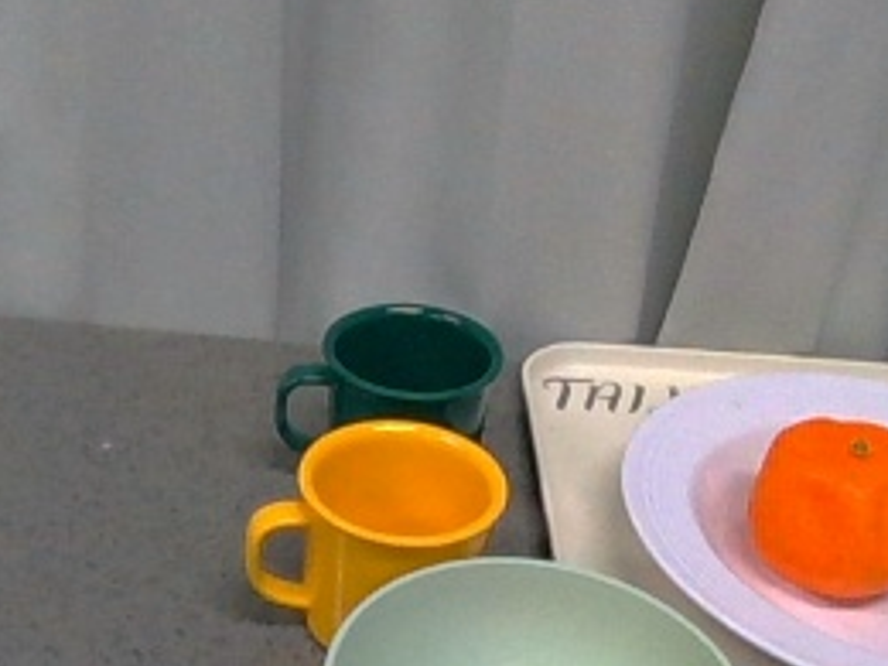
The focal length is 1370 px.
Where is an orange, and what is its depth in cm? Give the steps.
Pixel: (845, 510)
Edges: (824, 597), (867, 425)
Apparent span = sqrt((867 - 824)**2 + (597 - 425)**2) = 177 px
True span ~ 7.1 cm
Distance = focal length * true span / apparent span = 1370 * 7.1 / 177 = 55.0 cm
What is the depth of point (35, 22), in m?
0.637
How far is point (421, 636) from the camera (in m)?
0.470
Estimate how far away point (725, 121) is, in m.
0.648
